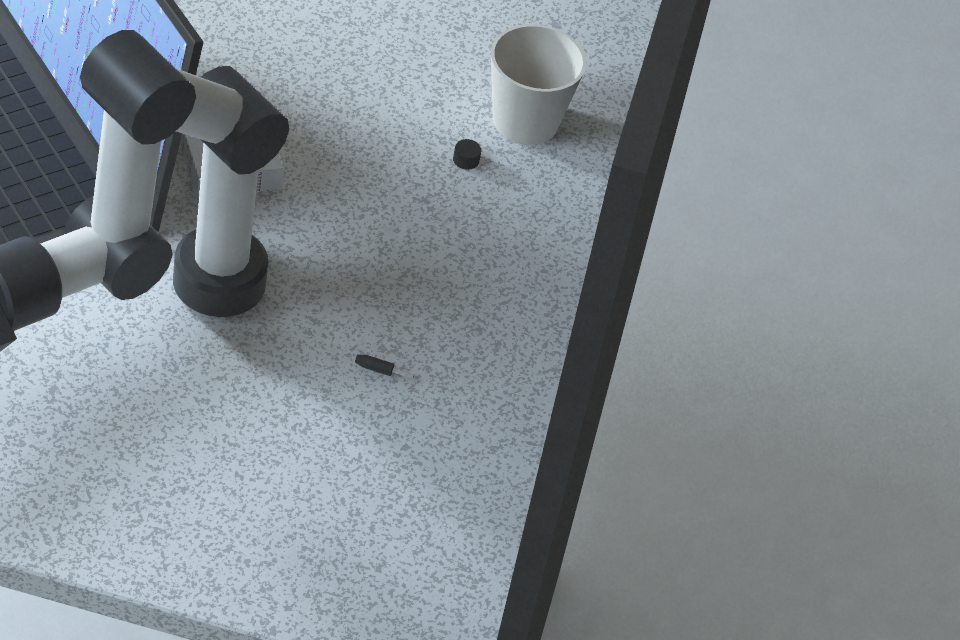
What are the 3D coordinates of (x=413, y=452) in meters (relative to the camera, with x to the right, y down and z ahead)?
(-0.051, 0.102, 2.107)

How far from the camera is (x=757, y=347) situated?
11.432ft

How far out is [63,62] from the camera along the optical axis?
226.8cm

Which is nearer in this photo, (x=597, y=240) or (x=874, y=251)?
(x=597, y=240)

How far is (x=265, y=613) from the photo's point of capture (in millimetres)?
1991

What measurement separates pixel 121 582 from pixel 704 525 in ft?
4.589

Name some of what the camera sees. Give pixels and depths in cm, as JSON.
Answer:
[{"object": "plug", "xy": [380, 366], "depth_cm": 214.7}, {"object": "cup", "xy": [533, 81], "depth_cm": 236.4}]

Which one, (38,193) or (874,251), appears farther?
(874,251)

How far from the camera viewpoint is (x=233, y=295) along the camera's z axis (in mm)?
2148

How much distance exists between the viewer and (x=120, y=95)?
1.913m

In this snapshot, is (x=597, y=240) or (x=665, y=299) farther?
(x=665, y=299)

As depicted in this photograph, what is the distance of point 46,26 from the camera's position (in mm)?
2280

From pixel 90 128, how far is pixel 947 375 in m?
1.561

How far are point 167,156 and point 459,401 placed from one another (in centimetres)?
29.9

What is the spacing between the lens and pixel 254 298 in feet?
7.113

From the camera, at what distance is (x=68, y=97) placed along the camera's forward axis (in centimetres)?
227.6

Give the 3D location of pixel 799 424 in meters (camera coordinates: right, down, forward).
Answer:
(0.398, 0.130, 3.409)

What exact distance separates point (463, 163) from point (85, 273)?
420mm
